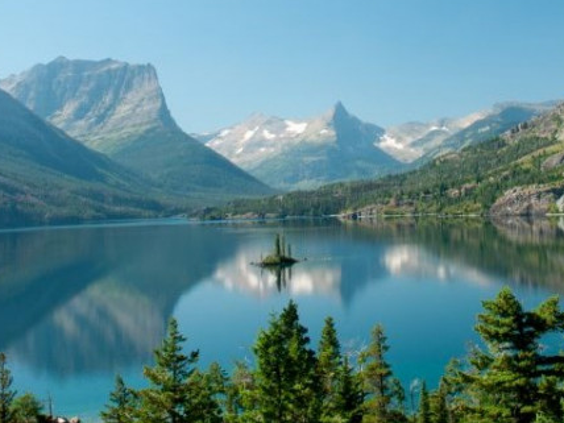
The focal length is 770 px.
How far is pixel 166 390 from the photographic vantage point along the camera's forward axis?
34863 millimetres

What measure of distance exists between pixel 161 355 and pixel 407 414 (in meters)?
30.6

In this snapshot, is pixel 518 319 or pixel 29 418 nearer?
pixel 518 319

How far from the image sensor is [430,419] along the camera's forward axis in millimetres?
43307

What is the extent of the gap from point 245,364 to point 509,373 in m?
45.0

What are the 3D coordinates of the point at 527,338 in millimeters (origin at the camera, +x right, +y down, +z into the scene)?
(8954, 4590, 27490)

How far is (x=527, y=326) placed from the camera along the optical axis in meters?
27.8

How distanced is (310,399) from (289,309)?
14173 mm

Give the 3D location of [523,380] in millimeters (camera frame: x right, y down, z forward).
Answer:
(8626, 5986, 26969)

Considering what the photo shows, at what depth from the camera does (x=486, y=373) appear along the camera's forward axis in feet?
93.9

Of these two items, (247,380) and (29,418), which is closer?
(247,380)

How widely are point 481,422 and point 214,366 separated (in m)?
25.8

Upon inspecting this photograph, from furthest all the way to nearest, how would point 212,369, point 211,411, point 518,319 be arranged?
point 212,369, point 211,411, point 518,319

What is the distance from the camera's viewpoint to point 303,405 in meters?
31.6

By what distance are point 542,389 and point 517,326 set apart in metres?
2.45

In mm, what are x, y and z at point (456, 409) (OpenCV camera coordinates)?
(7512, 8419, 32664)

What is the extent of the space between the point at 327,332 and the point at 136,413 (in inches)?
634

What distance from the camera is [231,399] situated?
168 feet

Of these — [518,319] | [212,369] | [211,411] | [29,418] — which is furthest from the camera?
[29,418]

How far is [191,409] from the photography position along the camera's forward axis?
117 ft

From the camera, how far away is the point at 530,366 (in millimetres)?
27381

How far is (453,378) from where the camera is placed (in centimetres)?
3076

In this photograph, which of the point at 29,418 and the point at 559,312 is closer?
the point at 559,312
